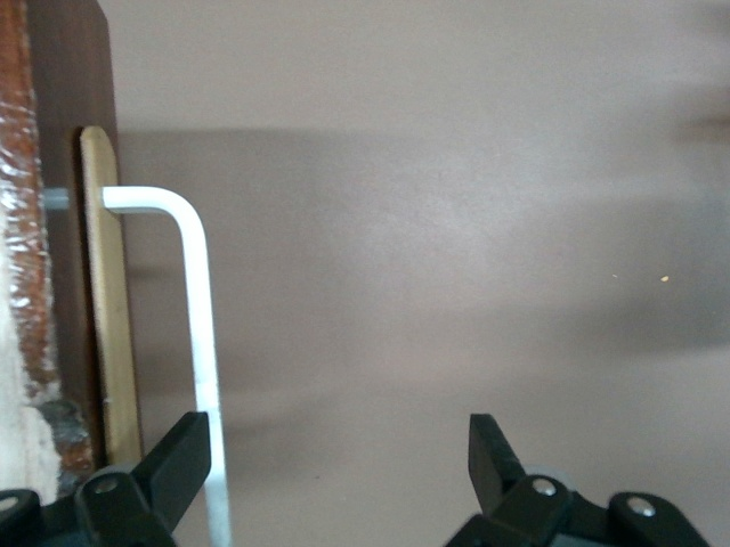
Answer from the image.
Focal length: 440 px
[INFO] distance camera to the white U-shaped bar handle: 14.3 centimeters
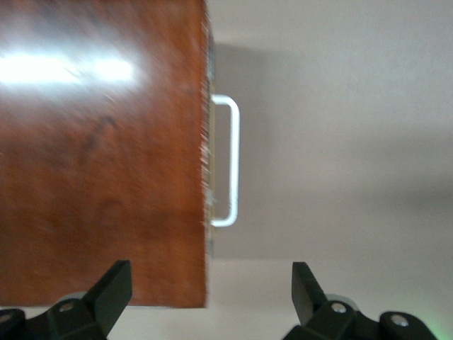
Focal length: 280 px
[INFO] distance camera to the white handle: 33.1 centimeters
